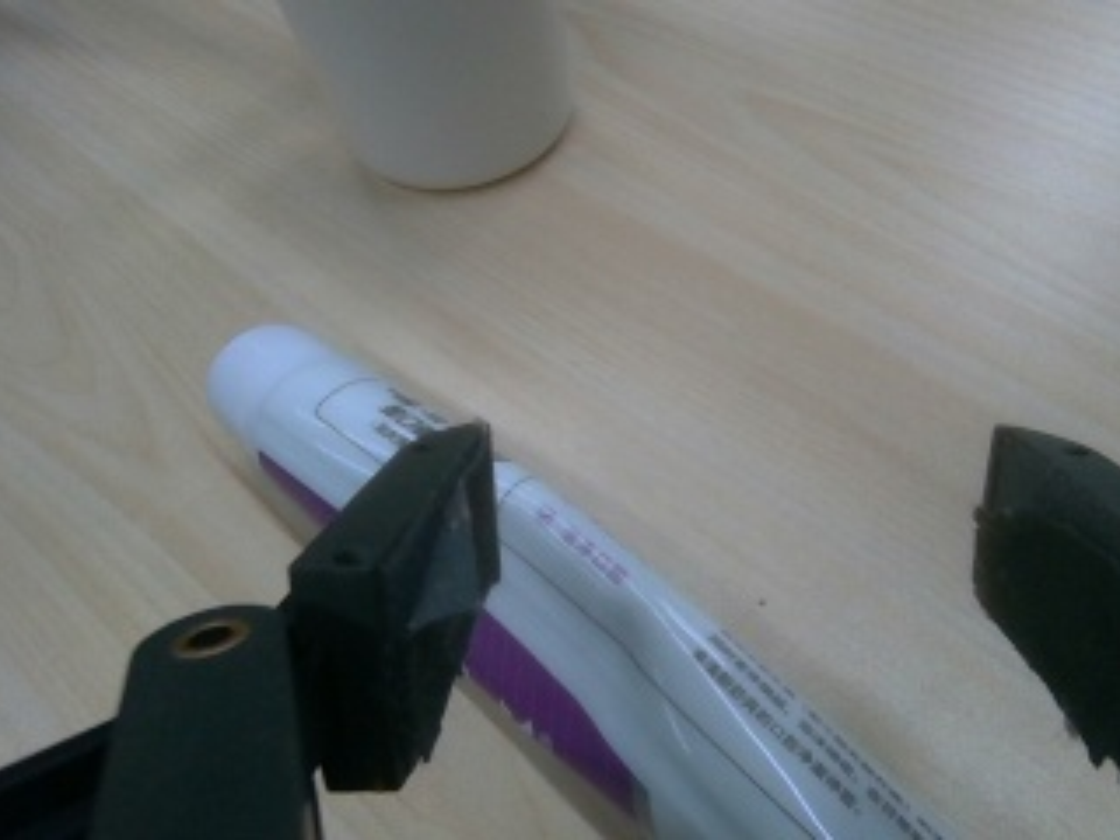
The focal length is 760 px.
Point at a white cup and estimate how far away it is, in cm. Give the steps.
Position in the image: (439, 68)
Edges: (327, 94), (568, 94)
Span in pixels = 568 − 327 = 241 px
Real span ≈ 6.6 cm
Depth = focal length × real span / span in pixels = 760 × 6.6 / 241 = 20.8 cm
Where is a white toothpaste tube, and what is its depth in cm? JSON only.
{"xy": [610, 666], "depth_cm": 11.7}
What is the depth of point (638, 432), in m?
0.175
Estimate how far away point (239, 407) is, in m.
0.151
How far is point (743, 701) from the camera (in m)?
0.109
